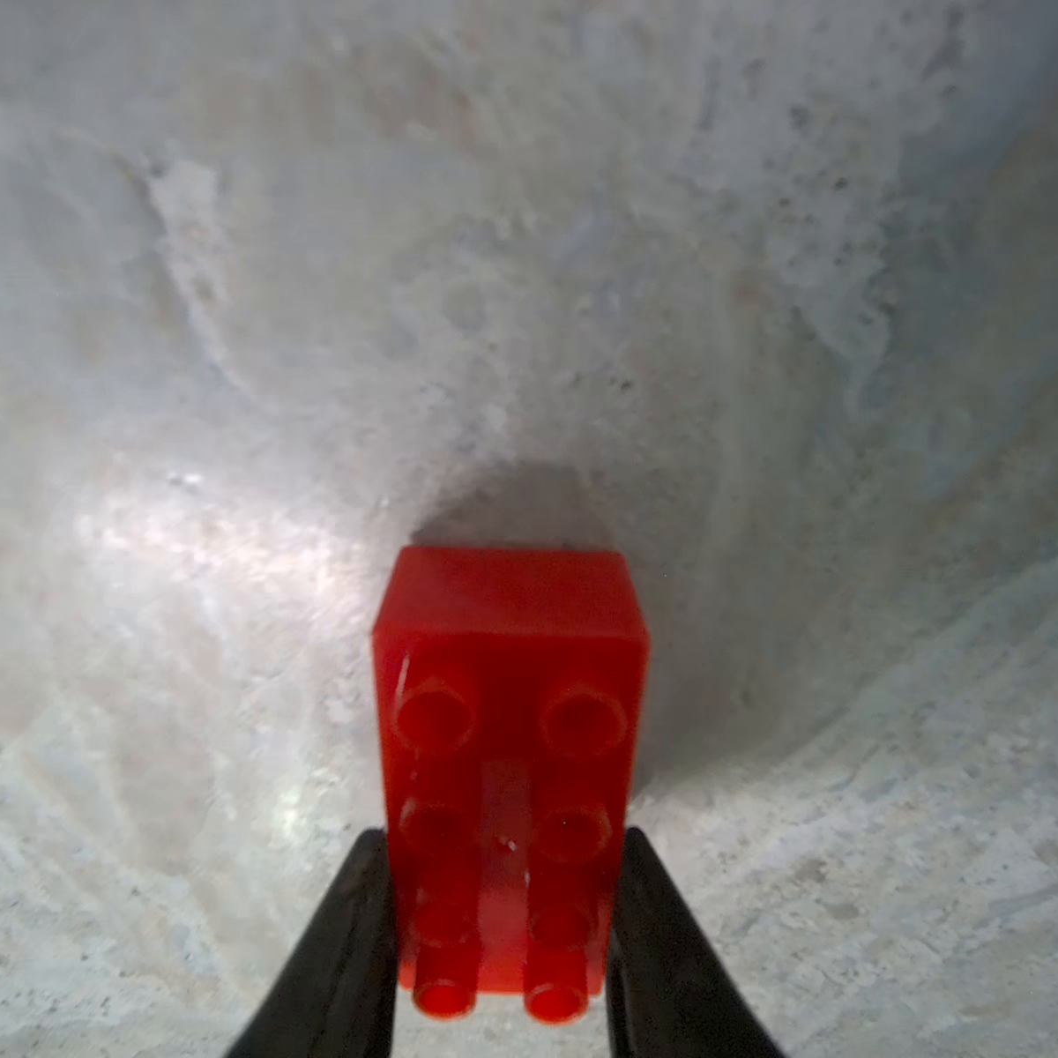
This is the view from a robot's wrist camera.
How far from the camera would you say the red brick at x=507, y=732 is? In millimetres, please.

about 72 mm

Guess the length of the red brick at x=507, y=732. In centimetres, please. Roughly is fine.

about 6 cm

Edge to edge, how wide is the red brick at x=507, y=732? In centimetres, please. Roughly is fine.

about 3 cm

